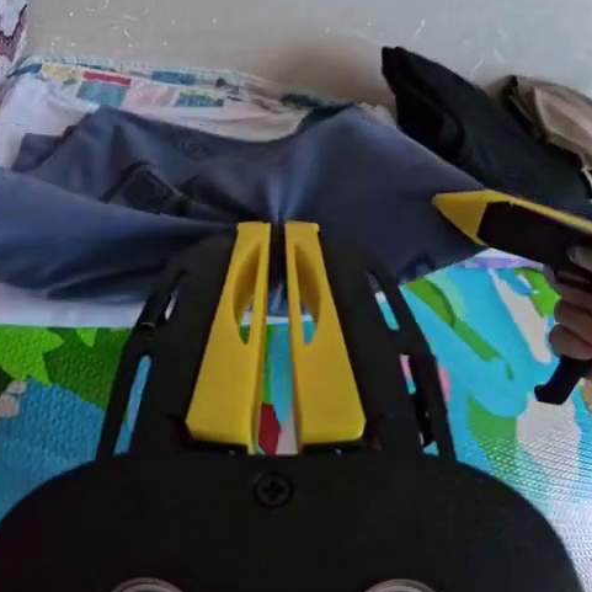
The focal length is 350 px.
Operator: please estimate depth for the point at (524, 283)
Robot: The depth is 56.5 cm.
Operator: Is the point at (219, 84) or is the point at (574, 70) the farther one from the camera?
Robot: The point at (574, 70) lies farther out.
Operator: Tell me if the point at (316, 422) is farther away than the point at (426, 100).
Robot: no
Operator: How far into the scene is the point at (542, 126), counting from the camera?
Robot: About 56.8 cm.
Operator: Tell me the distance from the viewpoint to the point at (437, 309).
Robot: Around 44.6 cm.
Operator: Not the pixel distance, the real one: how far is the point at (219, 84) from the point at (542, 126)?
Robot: ~68.9 cm
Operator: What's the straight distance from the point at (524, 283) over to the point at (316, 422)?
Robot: I'd say 64.9 cm.
